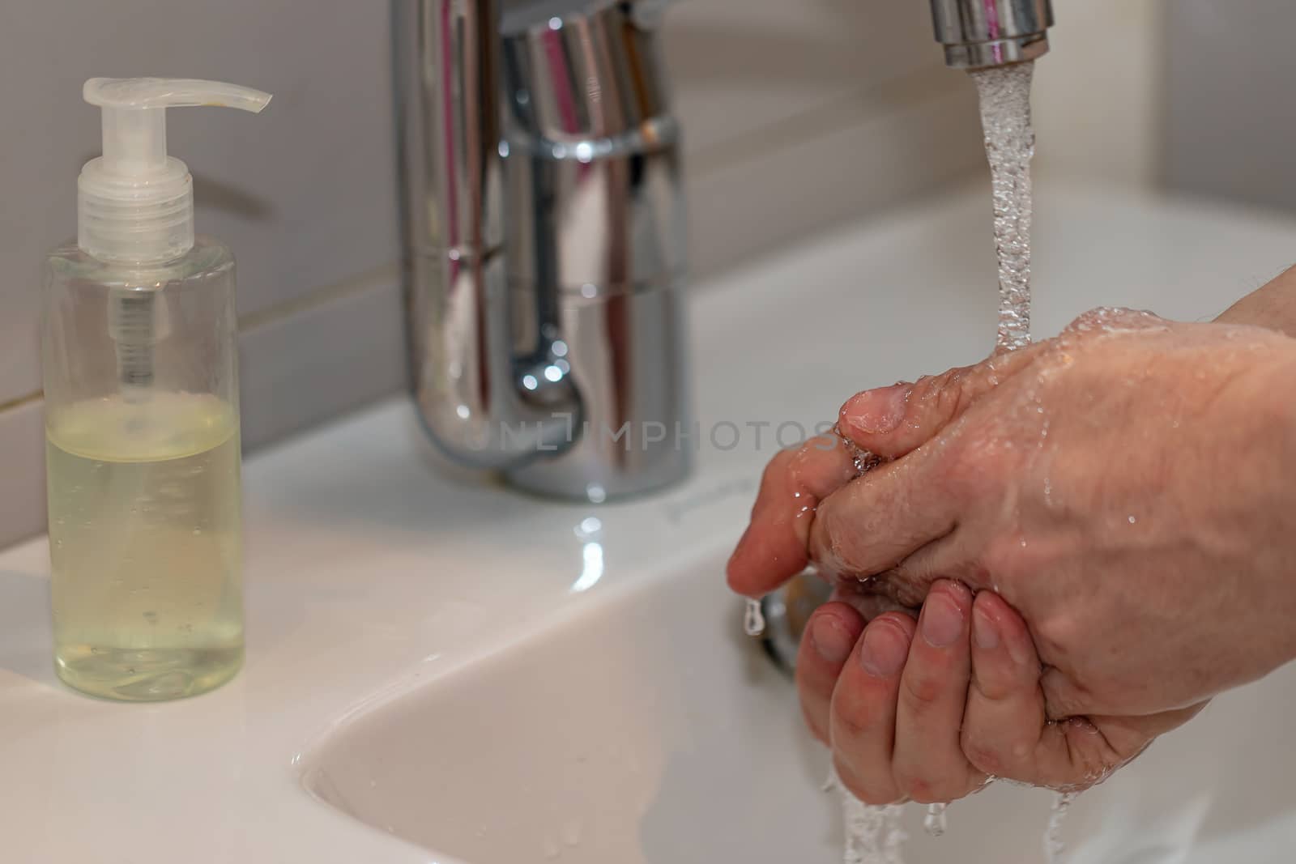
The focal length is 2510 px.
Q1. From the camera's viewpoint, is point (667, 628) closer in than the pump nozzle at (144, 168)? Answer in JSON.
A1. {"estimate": false}

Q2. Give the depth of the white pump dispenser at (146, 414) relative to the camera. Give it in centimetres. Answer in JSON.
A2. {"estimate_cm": 68.2}

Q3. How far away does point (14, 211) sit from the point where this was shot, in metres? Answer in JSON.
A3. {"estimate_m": 0.764}

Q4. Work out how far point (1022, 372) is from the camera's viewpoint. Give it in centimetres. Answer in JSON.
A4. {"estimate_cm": 66.5}

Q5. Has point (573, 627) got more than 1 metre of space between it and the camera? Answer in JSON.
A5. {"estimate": false}

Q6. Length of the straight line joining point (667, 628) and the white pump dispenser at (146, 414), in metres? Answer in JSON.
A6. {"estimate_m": 0.187}

